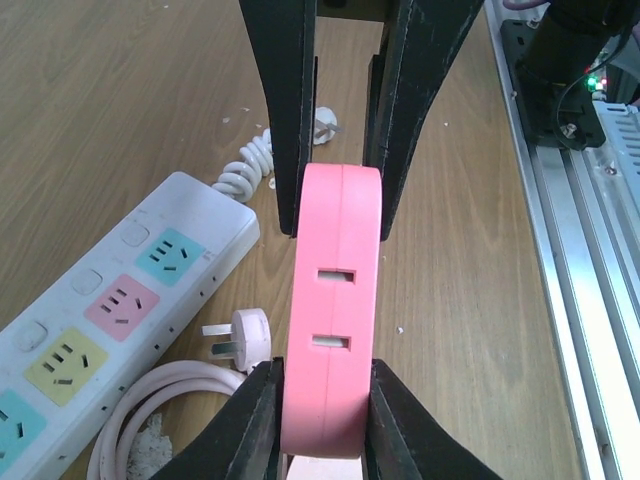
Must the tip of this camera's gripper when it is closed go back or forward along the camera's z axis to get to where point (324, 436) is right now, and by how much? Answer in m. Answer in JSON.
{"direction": "back", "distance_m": 0.020}

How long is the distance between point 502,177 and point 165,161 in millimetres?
295

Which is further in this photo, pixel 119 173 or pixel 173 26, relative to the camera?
pixel 173 26

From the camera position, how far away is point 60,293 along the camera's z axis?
24.1 centimetres

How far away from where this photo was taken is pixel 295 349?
0.075 metres

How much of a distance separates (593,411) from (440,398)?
0.317ft

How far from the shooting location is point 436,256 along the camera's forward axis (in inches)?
11.72

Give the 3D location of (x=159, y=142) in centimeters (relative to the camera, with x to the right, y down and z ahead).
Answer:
(-14.4, -9.2, 35.3)

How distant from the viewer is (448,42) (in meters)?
0.083

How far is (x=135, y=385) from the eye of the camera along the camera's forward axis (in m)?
0.228

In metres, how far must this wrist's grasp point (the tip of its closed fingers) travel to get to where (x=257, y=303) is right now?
0.184

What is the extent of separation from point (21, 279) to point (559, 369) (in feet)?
1.235

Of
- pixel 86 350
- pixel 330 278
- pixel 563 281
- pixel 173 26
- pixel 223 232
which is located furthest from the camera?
pixel 173 26

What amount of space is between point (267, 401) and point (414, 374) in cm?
19.8

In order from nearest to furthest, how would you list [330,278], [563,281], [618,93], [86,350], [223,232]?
1. [330,278]
2. [86,350]
3. [223,232]
4. [563,281]
5. [618,93]

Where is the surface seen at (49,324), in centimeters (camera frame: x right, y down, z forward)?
(-16.0, 4.8, 23.1)

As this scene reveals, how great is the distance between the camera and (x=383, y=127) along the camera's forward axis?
0.093 m

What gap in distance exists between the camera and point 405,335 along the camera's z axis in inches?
10.41

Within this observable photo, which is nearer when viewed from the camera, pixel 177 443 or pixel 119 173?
pixel 177 443

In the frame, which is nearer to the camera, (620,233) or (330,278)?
(330,278)

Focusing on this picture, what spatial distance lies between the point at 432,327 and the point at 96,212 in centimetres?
27.1

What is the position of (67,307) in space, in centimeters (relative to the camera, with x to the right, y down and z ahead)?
(-15.3, 3.9, 23.6)

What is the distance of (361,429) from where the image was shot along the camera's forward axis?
2.95 inches

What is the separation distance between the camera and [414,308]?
27.5 centimetres

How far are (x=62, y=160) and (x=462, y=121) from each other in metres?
0.368

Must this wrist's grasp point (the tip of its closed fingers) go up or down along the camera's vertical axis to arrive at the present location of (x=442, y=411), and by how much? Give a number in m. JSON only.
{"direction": "down", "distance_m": 0.069}

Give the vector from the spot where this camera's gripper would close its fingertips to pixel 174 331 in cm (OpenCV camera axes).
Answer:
(-9.2, 2.1, 15.4)
